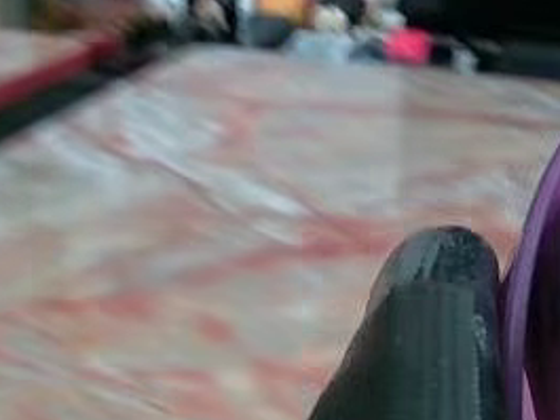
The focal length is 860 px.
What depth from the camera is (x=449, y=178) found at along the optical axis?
0.646 meters

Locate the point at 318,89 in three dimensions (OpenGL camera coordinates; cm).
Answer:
(4.0, 12.2, -88.4)

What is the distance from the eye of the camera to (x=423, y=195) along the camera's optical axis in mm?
613

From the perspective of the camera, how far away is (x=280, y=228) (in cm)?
56.8

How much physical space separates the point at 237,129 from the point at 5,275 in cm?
28.3

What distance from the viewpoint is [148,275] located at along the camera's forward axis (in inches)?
20.36

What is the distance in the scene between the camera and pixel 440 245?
85 millimetres

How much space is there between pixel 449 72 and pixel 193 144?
0.338 meters

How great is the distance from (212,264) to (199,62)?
1.559 feet

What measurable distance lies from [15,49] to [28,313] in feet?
1.855

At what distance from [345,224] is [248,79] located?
1.236 feet

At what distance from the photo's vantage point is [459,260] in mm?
80

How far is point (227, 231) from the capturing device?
567 mm

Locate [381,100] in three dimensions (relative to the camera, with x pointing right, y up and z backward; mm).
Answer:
(101, 109, -852)

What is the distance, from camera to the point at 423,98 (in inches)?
33.79

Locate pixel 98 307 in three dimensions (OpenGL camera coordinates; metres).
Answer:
(-0.094, -0.052, -0.488)

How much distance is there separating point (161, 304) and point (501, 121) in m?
0.438

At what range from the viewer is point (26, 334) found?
465 millimetres
